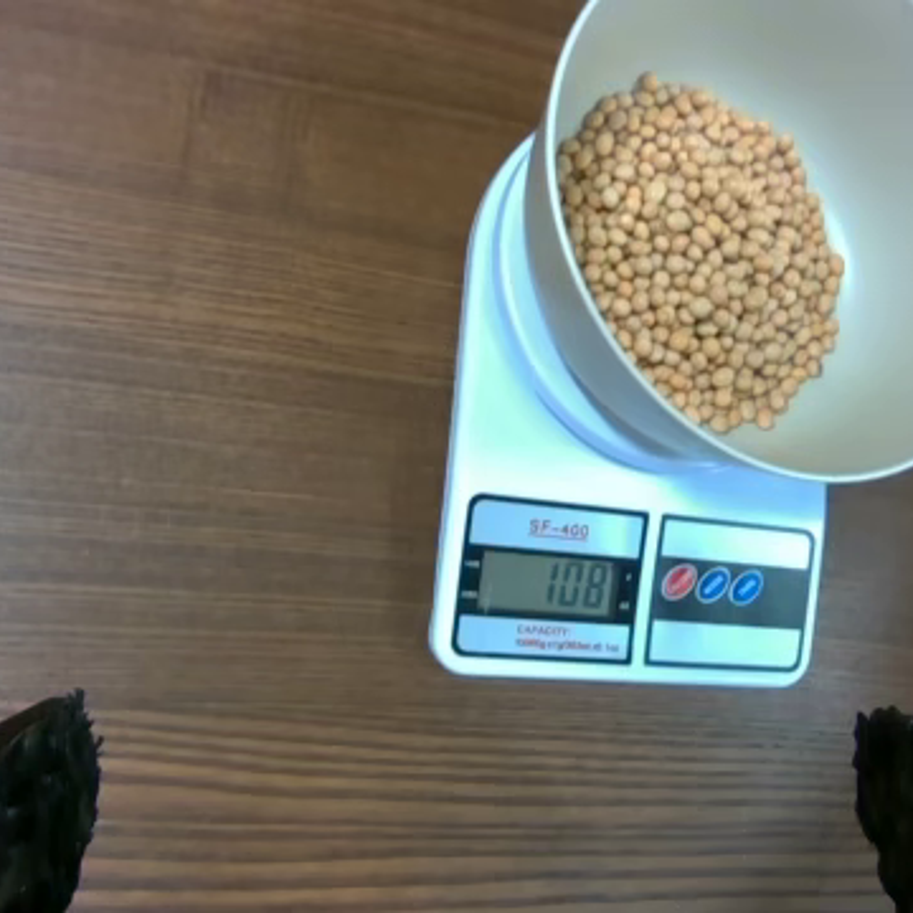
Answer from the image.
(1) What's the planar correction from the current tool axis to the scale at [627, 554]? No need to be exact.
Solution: It's 5 centimeters right and 9 centimeters down.
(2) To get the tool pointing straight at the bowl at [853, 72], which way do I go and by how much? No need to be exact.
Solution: Roughly 12 centimeters right and 7 centimeters up.
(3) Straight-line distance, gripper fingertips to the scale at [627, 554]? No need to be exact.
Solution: Around 21 centimeters, I'd say.
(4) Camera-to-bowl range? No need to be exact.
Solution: Maybe 28 centimeters.
